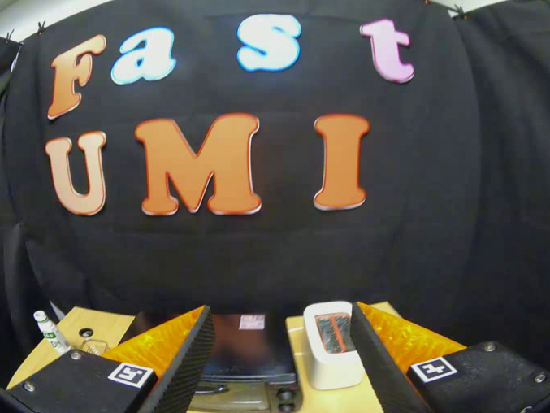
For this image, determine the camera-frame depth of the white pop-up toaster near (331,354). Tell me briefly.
I'd estimate 14.8 in.
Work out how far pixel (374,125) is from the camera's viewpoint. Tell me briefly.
26.4 in or so.
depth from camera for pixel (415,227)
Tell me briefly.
Approximately 29.0 in.
